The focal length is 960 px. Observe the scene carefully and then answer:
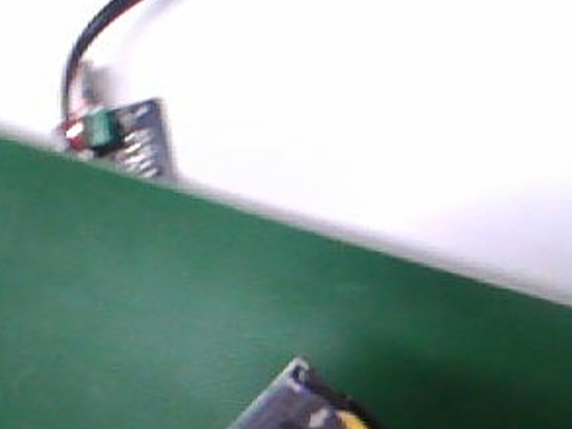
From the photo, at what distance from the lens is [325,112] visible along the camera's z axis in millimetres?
288

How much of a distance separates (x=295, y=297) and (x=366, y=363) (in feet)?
0.071

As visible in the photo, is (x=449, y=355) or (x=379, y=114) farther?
(x=379, y=114)

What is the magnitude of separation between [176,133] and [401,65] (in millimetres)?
70

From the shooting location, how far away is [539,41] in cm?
28.0

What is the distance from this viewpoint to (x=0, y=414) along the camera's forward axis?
22.8 centimetres

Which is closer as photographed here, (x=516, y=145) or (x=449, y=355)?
(x=449, y=355)

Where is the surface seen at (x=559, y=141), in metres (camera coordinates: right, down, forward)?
(0.076, -0.020, 0.278)

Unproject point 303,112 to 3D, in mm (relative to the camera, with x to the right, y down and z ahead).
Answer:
(5, -30, 289)

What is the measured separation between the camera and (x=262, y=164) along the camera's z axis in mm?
290

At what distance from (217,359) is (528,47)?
13.1 centimetres

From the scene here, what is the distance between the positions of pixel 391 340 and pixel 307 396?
3.89 inches

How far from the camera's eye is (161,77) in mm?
296

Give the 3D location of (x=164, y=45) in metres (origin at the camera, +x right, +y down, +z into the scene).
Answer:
(-0.037, -0.052, 0.296)

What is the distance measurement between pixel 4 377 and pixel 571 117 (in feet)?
0.554

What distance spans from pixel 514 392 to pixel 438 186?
8.6 cm

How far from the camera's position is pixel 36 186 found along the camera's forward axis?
0.748 ft

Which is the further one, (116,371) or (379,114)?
(379,114)

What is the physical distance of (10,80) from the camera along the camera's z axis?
0.302 m

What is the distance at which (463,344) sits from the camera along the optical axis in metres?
0.211

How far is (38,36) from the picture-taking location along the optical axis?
0.990 feet
